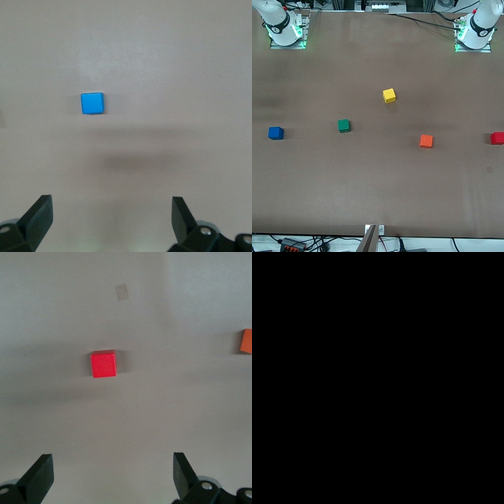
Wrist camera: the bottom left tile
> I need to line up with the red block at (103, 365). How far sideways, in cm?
3.9 cm left.
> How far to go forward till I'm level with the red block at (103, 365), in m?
Around 0.265 m.
